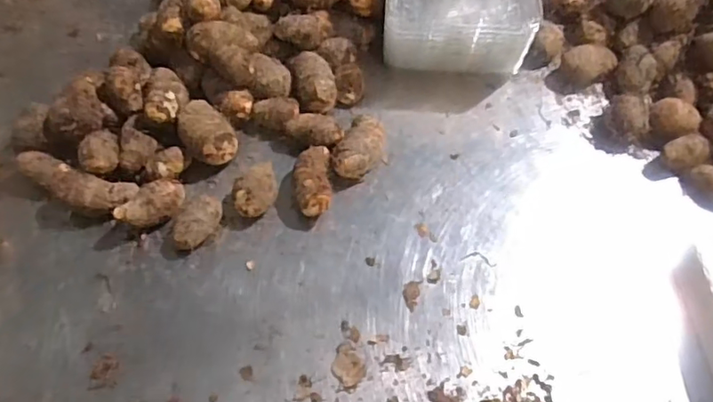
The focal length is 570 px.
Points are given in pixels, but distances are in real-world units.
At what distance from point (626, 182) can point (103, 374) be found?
0.578 metres

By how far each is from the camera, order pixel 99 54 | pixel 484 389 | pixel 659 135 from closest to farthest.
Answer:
pixel 484 389, pixel 659 135, pixel 99 54

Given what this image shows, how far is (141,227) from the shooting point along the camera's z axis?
1.965ft

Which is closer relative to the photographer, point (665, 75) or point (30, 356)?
point (30, 356)

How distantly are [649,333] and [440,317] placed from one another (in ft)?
0.641

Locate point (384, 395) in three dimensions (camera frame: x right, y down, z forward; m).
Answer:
(0.026, 0.178, 0.526)

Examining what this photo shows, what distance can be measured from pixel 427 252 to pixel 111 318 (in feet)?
1.064

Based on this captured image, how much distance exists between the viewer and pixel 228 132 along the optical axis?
2.070 feet

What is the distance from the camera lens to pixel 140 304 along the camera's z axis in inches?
22.65

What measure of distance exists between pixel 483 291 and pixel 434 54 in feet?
0.931

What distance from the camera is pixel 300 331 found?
0.558 meters

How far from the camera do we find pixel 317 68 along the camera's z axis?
0.675 meters

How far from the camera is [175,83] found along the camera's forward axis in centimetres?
67.0

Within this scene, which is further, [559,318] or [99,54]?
[99,54]

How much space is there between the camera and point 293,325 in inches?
22.10

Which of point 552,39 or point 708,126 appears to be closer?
point 708,126

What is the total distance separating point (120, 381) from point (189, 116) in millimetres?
280

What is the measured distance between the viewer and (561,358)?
1.779 feet

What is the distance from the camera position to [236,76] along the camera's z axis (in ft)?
2.128

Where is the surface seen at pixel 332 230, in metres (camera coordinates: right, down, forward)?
(-0.025, 0.032, 0.615)

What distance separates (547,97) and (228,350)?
47.6 centimetres

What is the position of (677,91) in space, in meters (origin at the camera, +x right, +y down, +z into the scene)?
(0.379, -0.129, 0.676)

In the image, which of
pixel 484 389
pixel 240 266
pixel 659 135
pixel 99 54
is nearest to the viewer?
pixel 484 389
